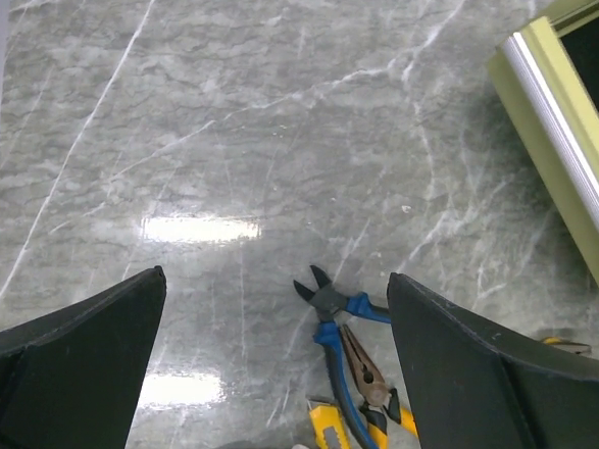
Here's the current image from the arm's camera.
Let me know the depth of pixel <412, 35>.
(A) 222 millimeters
(B) 355 millimeters
B
Is pixel <123, 414> in excess of 250 millimeters from the lens?
(A) Yes
(B) No
B
How far is pixel <504, 431> from me, looking through this camera?
(A) 68 millimeters
(B) 45 millimeters
(C) 29 millimeters
(D) 19 millimeters
A
For this photo, is pixel <482, 322> or pixel <363, 432> closer to the camera?
(A) pixel <363, 432>
(B) pixel <482, 322>
B
Pixel <120, 421> and pixel <81, 380>: which one is nearer to the camera?
(A) pixel <120, 421>
(B) pixel <81, 380>
B
